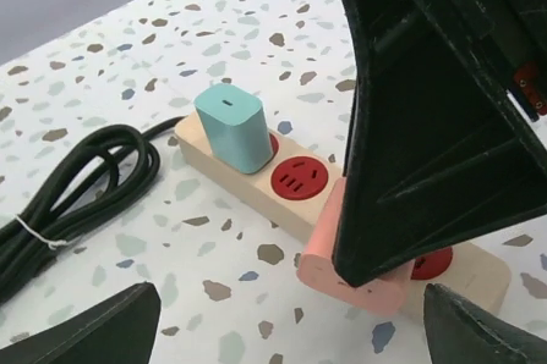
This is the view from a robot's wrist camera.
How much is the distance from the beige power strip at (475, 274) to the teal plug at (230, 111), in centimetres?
Approx. 16.6 centimetres
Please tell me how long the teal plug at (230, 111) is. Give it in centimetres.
Approx. 5.8 centimetres
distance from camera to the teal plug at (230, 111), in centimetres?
Approx. 28.2 centimetres
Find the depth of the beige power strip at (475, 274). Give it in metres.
Approx. 0.252 metres
